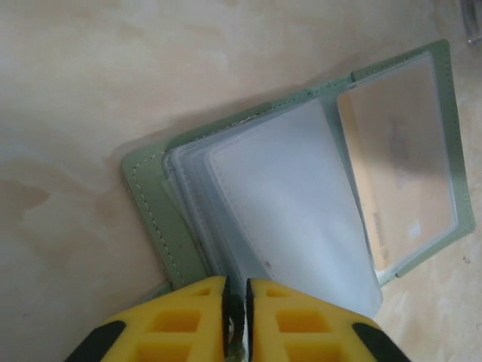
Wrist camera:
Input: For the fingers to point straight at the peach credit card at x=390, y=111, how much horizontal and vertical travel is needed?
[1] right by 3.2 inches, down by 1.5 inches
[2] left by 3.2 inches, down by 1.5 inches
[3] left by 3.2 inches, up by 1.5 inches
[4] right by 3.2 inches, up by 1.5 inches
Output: 4
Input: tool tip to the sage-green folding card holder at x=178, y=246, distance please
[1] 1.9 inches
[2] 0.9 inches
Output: 2
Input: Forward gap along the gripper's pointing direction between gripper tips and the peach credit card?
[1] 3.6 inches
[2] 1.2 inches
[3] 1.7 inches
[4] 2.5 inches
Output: 1
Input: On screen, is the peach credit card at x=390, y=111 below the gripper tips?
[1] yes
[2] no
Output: 2
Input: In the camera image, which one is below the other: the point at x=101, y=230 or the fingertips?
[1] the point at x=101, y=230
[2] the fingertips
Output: 2
